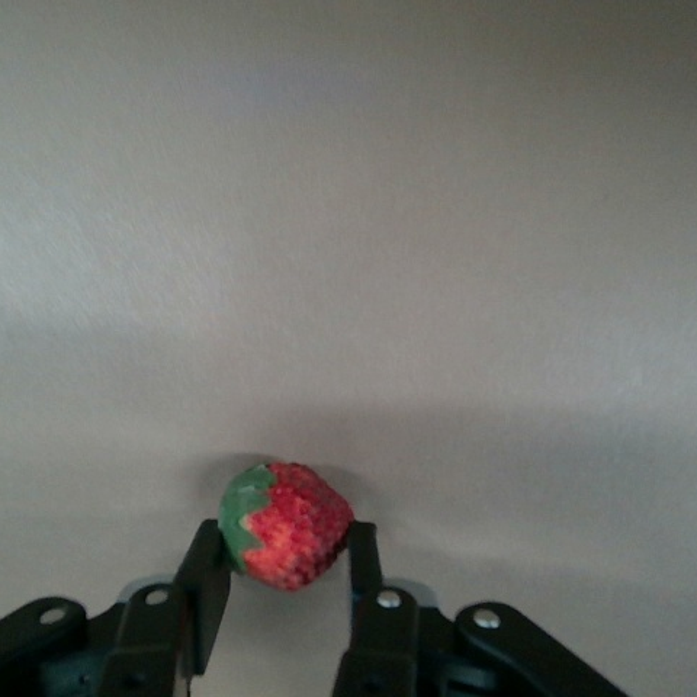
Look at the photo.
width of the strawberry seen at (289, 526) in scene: 3.5 cm
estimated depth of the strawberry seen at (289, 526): 14.5 cm
